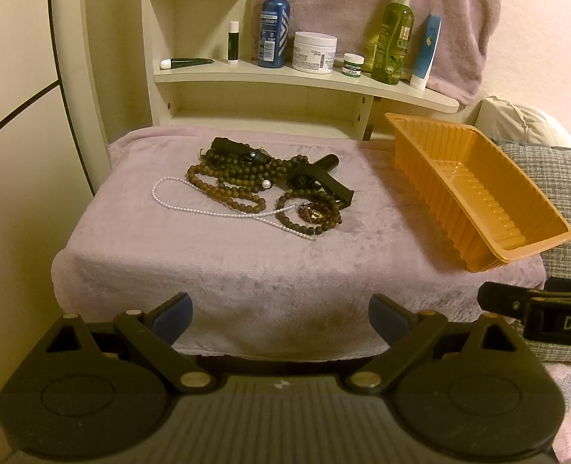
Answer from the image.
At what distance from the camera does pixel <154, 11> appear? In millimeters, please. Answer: 280 millimeters or so.
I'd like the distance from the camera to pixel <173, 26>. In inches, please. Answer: 13.9 inches.
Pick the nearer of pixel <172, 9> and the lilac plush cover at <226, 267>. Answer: It looks like the lilac plush cover at <226, 267> is nearer.
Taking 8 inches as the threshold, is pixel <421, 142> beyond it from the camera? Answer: Yep.
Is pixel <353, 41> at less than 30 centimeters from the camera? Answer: Nope.
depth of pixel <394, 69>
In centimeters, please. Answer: The camera is 36.9 centimeters from pixel <394, 69>.
